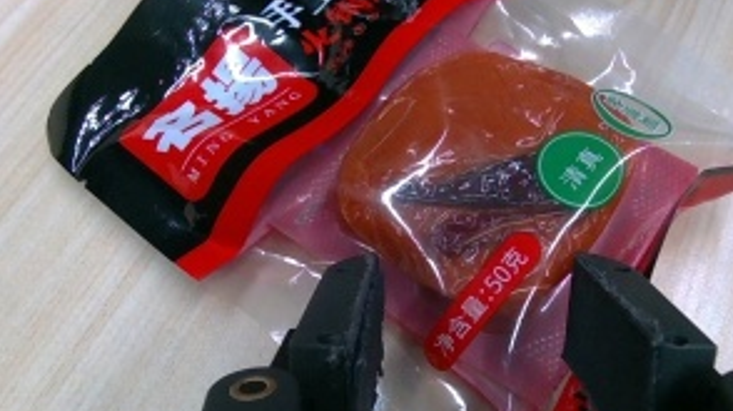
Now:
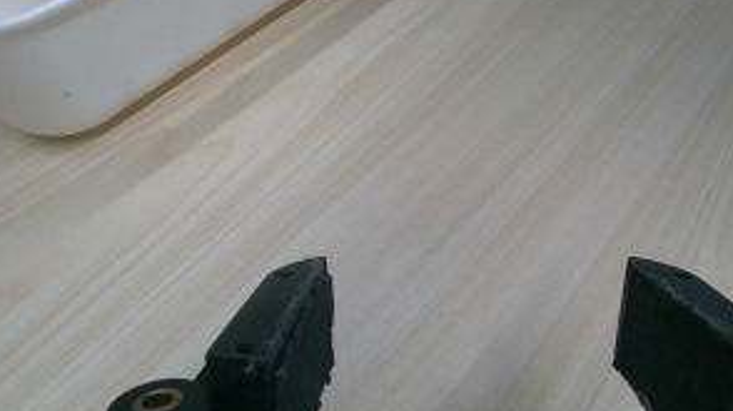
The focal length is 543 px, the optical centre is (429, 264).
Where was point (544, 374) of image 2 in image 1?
out of view
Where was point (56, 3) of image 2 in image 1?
out of view
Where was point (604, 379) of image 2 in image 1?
out of view
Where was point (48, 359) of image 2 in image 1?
out of view
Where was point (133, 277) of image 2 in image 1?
out of view
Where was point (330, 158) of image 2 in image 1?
out of view
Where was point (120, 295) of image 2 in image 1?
out of view
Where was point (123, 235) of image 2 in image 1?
out of view
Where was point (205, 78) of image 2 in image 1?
out of view
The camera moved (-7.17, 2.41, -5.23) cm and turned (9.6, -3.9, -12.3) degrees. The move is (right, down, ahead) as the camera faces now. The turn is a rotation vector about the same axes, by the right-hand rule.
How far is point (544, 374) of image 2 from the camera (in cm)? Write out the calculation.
In image 1: out of view, so can't triangulate
Estimated depth ≈ 15.6 cm
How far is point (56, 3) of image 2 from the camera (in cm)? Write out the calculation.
In image 1: out of view, so can't triangulate
Estimated depth ≈ 15.1 cm
